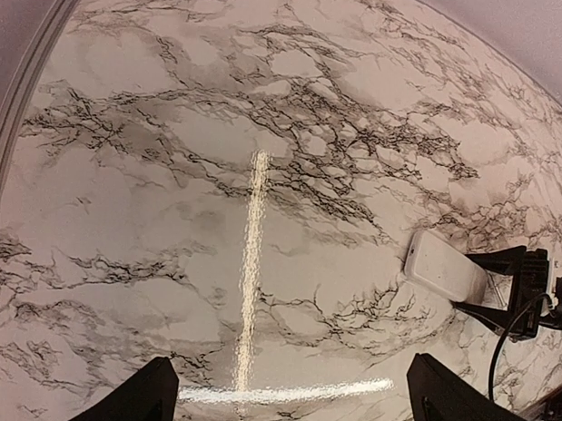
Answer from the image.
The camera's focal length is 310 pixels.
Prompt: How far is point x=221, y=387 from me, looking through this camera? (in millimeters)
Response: I'd say 229 millimeters.

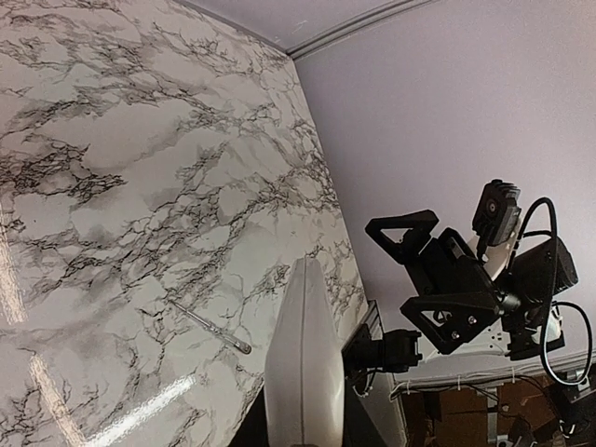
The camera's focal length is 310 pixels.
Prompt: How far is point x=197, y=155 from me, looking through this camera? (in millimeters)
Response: I'd say 399 millimeters.

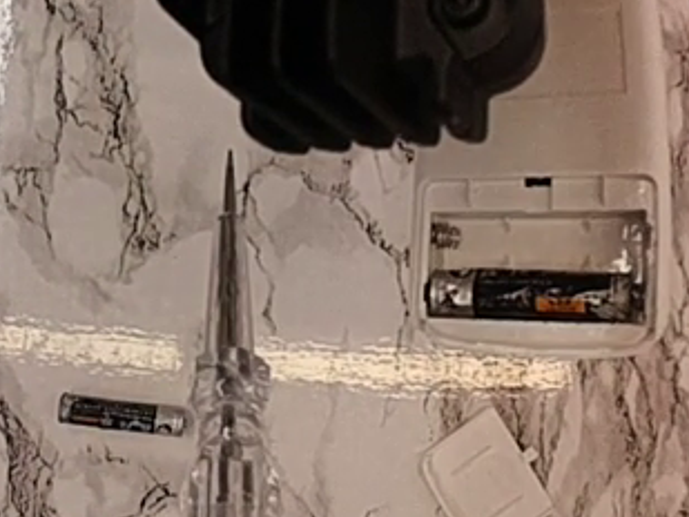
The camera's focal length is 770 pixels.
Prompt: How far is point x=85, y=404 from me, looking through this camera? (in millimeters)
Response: I'd say 246 millimeters.

